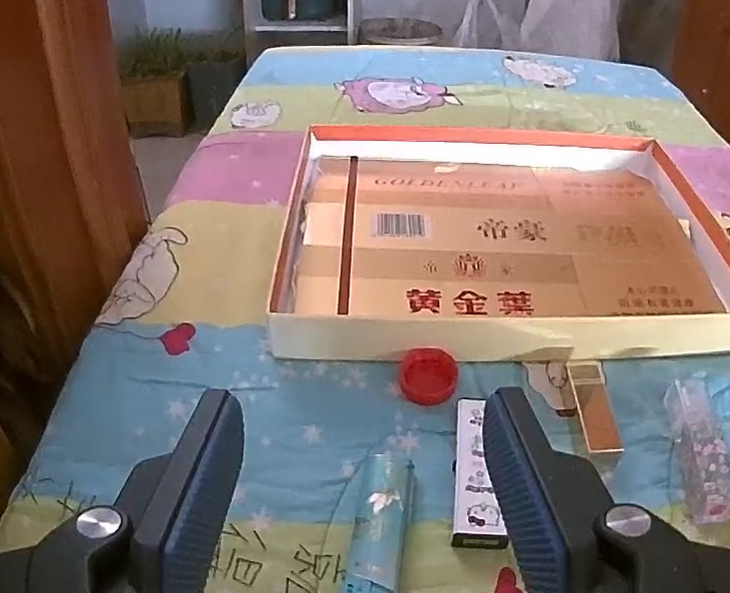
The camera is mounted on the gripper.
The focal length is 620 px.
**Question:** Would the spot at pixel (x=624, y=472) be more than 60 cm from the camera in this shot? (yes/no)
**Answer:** no

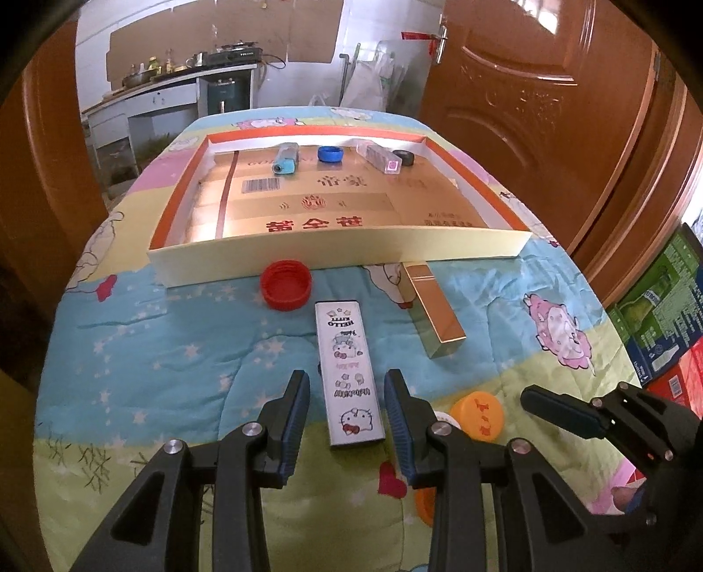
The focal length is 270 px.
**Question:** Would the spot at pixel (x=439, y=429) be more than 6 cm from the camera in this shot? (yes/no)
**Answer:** yes

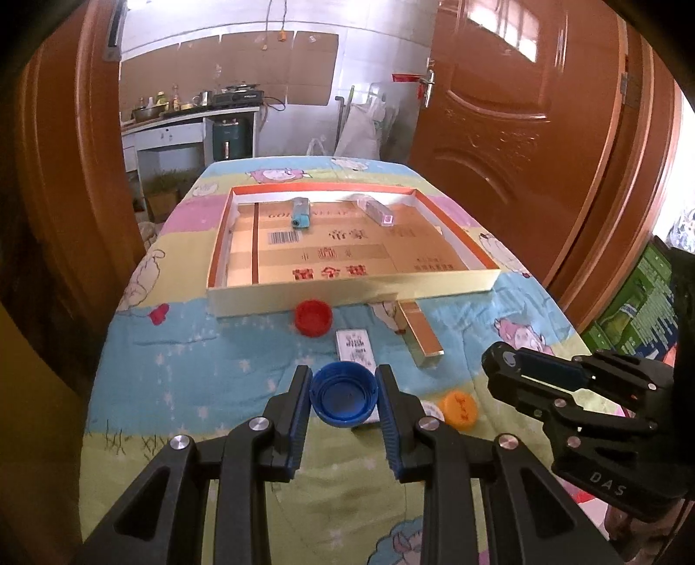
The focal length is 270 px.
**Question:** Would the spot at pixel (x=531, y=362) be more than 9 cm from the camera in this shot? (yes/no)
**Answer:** yes

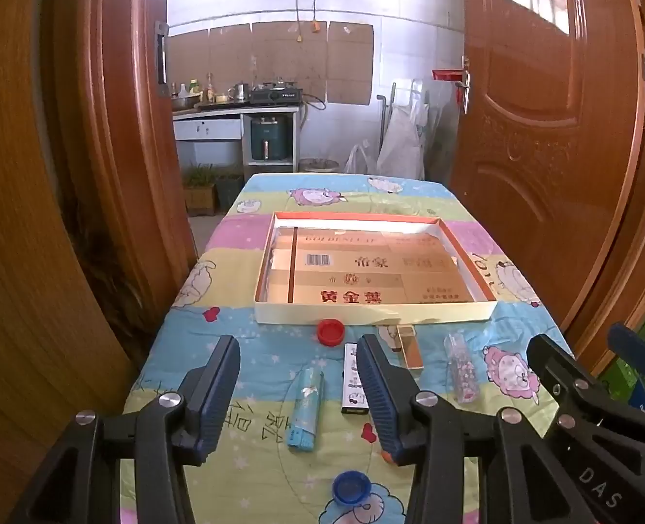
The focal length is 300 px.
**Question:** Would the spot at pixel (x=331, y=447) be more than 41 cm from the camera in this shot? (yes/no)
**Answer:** no

